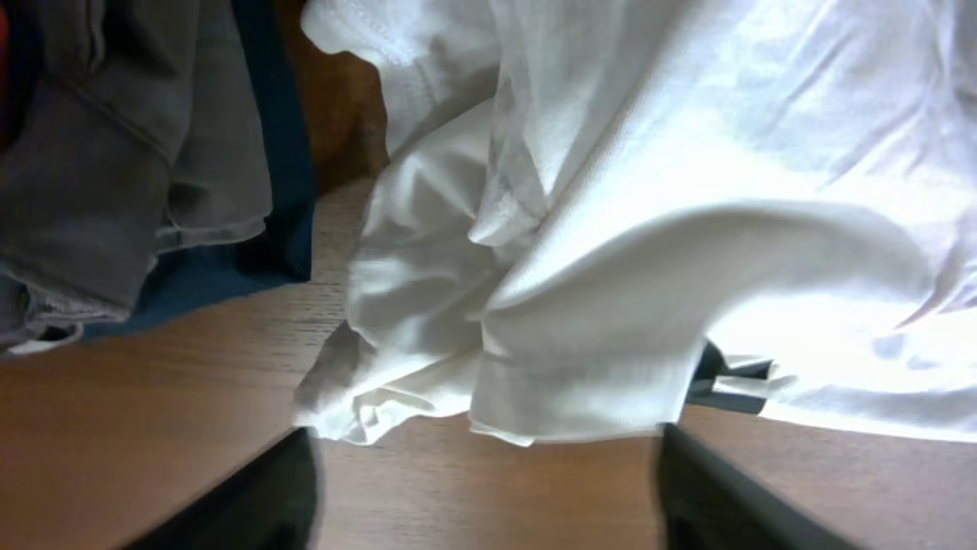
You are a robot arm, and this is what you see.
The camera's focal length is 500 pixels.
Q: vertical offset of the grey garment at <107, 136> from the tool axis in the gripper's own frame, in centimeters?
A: Go 5.4 cm up.
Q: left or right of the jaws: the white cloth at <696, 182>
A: Pretty sure it's right.
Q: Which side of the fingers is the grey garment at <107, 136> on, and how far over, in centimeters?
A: Should be 7.7 cm to the left.
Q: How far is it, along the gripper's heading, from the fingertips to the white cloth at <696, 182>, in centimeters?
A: Roughly 4.6 cm ahead of the tips.
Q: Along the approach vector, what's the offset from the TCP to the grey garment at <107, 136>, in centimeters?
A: Approx. 3.2 cm.
